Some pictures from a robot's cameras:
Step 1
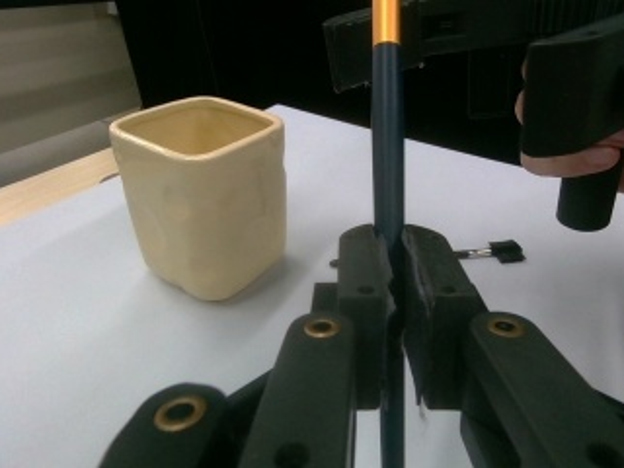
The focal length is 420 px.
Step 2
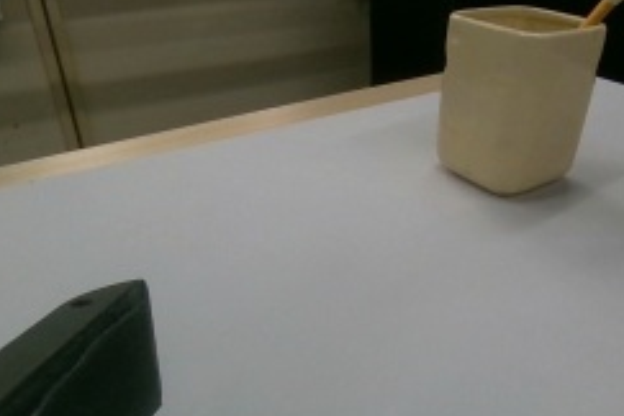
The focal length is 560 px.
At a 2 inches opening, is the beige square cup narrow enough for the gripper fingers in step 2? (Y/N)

N

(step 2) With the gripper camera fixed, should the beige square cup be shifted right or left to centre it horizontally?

left

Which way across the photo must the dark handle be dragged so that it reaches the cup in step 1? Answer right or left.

left

